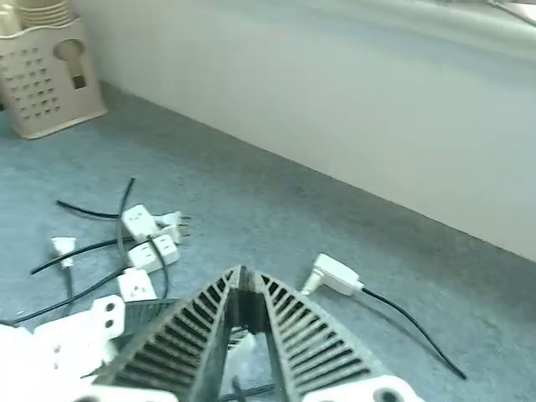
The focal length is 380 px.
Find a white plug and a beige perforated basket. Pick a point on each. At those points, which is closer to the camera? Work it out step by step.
White plug: at (330, 272), depth ~ 40.3 cm
Beige perforated basket: at (51, 94), depth ~ 56.1 cm
Compare the depths: 40.3 < 56.1
Closer: white plug
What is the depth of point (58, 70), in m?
0.555
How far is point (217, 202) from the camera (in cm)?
48.8
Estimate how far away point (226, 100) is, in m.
0.603
